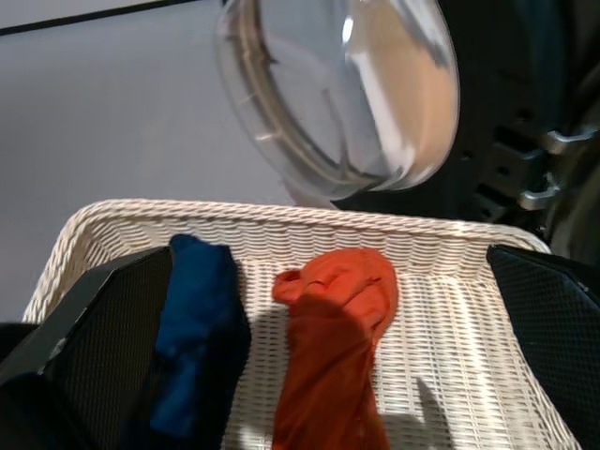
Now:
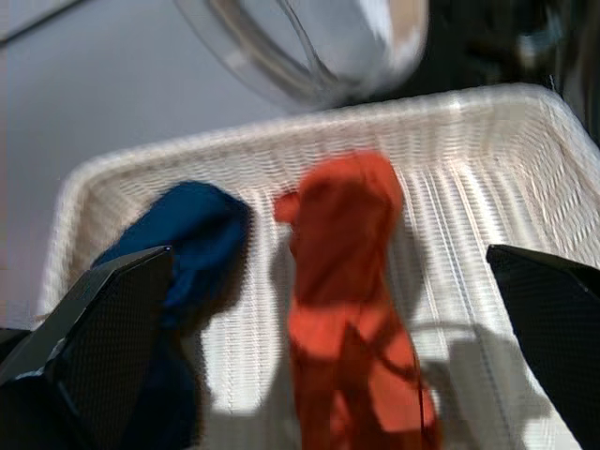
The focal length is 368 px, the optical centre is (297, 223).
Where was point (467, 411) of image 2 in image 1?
out of view
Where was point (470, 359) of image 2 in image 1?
out of view
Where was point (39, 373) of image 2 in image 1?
on the gripper
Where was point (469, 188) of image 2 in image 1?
[457, 307]
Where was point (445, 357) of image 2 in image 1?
out of view
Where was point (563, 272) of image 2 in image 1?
on the gripper
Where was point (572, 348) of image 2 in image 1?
on the gripper
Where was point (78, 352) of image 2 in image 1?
on the gripper
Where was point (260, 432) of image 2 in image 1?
out of view
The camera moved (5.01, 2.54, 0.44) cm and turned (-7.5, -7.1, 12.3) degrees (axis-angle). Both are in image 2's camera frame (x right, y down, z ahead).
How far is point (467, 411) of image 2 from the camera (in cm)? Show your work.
Same point in image 1: out of view, so can't triangulate
Estimated depth ≈ 26.0 cm
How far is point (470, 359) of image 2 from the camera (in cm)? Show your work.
Same point in image 1: out of view, so can't triangulate
Estimated depth ≈ 27.5 cm
